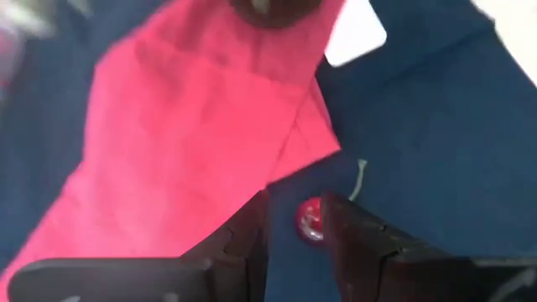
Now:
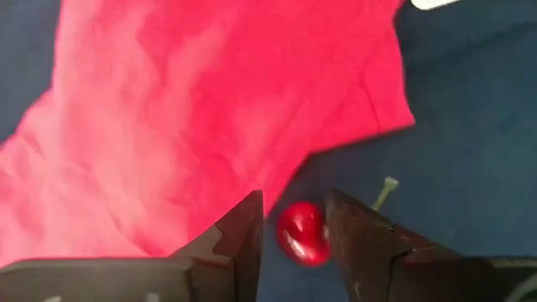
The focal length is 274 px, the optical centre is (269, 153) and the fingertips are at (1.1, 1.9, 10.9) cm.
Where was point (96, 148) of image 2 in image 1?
[117, 200]
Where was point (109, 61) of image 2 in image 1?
[122, 138]
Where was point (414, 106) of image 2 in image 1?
[338, 138]
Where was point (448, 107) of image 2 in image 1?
[364, 136]
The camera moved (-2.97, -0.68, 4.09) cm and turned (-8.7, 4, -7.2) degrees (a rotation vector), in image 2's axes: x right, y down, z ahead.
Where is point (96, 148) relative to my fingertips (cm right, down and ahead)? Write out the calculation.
In image 1: (117, 200)
Lens distortion: small
Without the rotation = (117, 200) rotated by (8.7, -4, 7.2) degrees = (90, 138)
Parallax in y = 138 - 148 = -10 px
Pixels from centre = 138 - 153 = -15 px
Depth = (focal length * move down - pixels from centre * move ahead) / parallax = (274 * (-0.68) - (-15) * 4.09) / (-10) = (-186.32 - (-61.35)) / (-10) = -124.97 / (-10) = 12.5 cm
Right of the camera = (x - centre x) * depth / focal length = (96 - 269) * 12.5 / 274 = -7.9 cm
Down from the camera = (y - centre y) * depth / focal length = (148 - 153) * 12.5 / 274 = -0.2 cm
Offset = (right, down, depth) - fingertips = (-7.9, -0.2, 12.5) - (1.1, 1.9, 10.9) = (-9.0, -2.1, 1.6) cm
Between the fingers? no
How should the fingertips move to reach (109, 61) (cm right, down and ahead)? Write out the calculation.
In image 1: (122, 138)
Lens distortion: small
Without the rotation = (122, 138) rotated by (8.7, -4, 7.2) degrees = (98, 73)
Parallax in y = 73 - 61 = 12 px
Pixels from centre = 73 - 153 = -80 px
Depth = (focal length * move down - pixels from centre * move ahead) / parallax = (274 * (-0.68) - (-80) * 4.09) / 12 = (-186.32 - (-327.2)) / 12 = 140.88 / 12 = 11.7 cm
Right of the camera = (x - centre x) * depth / focal length = (109 - 269) * 11.7 / 274 = -6.8 cm
Down from the camera = (y - centre y) * depth / focal length = (61 - 153) * 11.7 / 274 = -3.9 cm
Offset = (right, down, depth) - fingertips = (-6.8, -3.9, 11.7) - (1.1, 1.9, 10.9) = (-7.9, -5.8, 0.8) cm
Between the fingers? no
